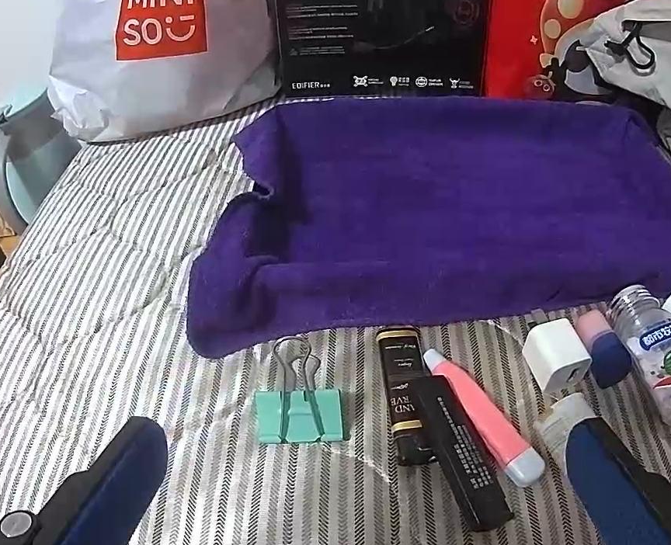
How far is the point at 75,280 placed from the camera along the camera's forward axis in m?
0.317

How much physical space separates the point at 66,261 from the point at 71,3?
25.5 cm

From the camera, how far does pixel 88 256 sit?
334 mm

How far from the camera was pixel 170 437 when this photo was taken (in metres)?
0.228

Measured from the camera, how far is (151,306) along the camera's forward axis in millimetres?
295

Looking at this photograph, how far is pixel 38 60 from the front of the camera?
20.76 inches

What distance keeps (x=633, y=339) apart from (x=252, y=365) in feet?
0.682

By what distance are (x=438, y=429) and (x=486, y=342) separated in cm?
7.3

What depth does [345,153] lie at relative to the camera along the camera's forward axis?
388 mm

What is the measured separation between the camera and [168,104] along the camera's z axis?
419 millimetres

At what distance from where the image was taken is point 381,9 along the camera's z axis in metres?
0.409

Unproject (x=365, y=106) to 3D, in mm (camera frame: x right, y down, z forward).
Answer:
(24, -142, 391)

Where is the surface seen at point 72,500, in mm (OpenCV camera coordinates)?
(-50, 42, 72)

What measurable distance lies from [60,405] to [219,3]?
0.339 m

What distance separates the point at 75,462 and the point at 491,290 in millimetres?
249

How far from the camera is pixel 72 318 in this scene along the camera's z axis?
0.954ft

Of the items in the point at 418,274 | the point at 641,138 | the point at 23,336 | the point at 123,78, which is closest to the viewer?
the point at 418,274

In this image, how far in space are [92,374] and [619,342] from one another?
29.6 centimetres

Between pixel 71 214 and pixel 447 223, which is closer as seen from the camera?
pixel 447 223

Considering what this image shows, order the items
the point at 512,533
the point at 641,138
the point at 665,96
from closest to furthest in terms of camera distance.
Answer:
the point at 512,533, the point at 665,96, the point at 641,138

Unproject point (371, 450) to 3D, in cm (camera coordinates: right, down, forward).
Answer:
(1.7, 8.5, 21.7)

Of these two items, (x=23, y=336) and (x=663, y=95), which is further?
(x=663, y=95)

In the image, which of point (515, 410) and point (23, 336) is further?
point (23, 336)
